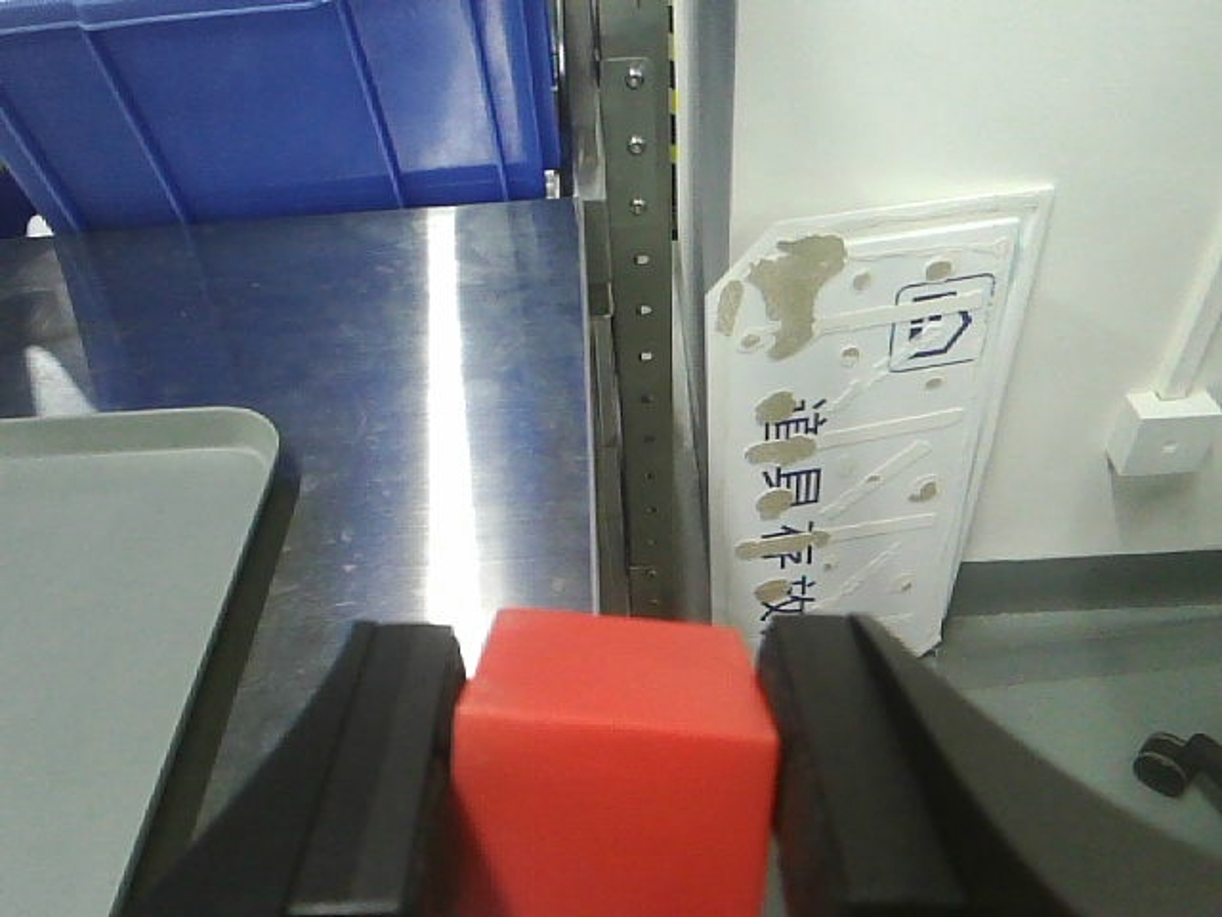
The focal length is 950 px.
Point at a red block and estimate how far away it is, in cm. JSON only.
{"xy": [613, 728], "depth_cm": 9.6}
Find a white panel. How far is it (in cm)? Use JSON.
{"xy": [869, 421], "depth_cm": 94.9}
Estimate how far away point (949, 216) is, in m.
0.83
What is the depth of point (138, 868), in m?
0.28
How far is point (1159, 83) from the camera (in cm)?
76.8
